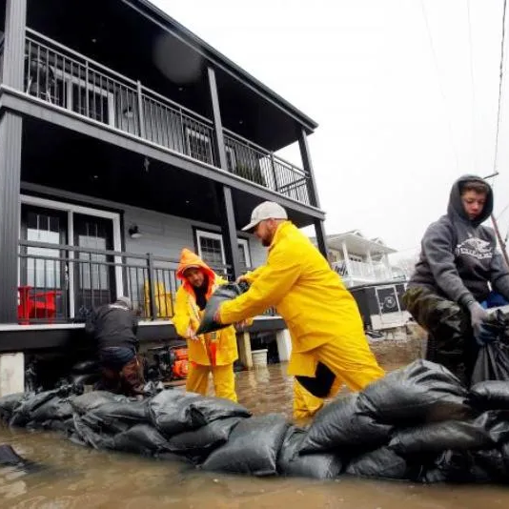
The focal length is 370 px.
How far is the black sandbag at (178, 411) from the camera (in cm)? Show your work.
Edge pixels: (150, 400), (199, 400)
Real size: about 28.2 cm
Apparent size = 199 - 150 = 49 px
Depth = focal length * real size / apparent size = 370 * 28.2 / 49 = 212.9 cm
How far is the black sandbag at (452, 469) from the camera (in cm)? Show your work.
Edge pixels: (422, 473), (492, 475)
Real size: about 26.1 cm
Apparent size = sqrt((492 - 422)^2 + (475 - 473)^2) = 70 px
Depth = focal length * real size / apparent size = 370 * 26.1 / 70 = 138.0 cm
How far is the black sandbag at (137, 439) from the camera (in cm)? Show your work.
Edge pixels: (113, 436), (167, 445)
Real size: about 32.7 cm
Apparent size = sqrt((167 - 113)^2 + (445 - 436)^2) = 55 px
Depth = focal length * real size / apparent size = 370 * 32.7 / 55 = 220.0 cm
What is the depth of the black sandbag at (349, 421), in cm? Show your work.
Edge pixels: (304, 434), (392, 428)
Real size: about 37.7 cm
Apparent size = sqrt((392 - 304)^2 + (434 - 428)^2) = 88 px
Depth = focal length * real size / apparent size = 370 * 37.7 / 88 = 158.5 cm
